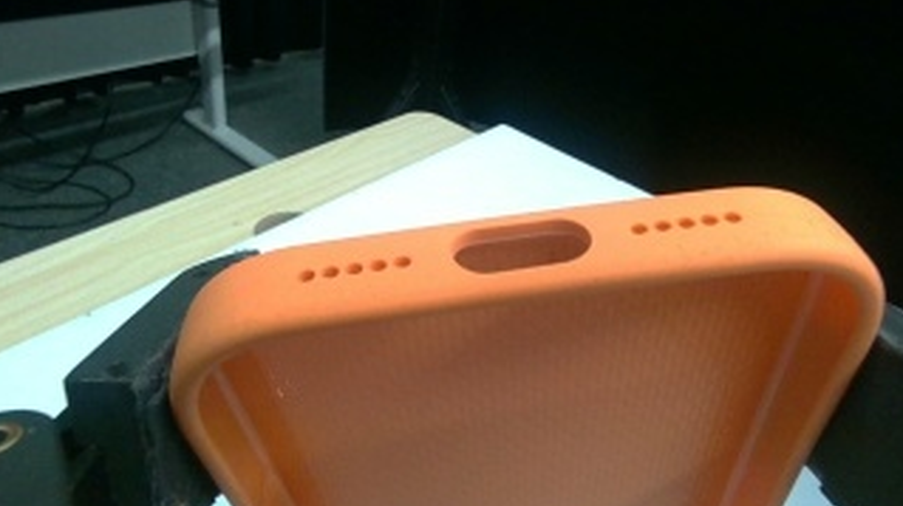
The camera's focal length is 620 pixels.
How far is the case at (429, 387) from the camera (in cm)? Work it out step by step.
Actual size ~ 7.7 cm
Edge pixels: (171, 387), (844, 387)
Size in the image = 844 - 171 = 673 px
Distance from the camera = focal length * actual size / size in the image = 620 * 7.7 / 673 = 7.1 cm
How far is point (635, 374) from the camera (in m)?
0.08
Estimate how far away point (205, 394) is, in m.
0.07
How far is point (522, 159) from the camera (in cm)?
53.4
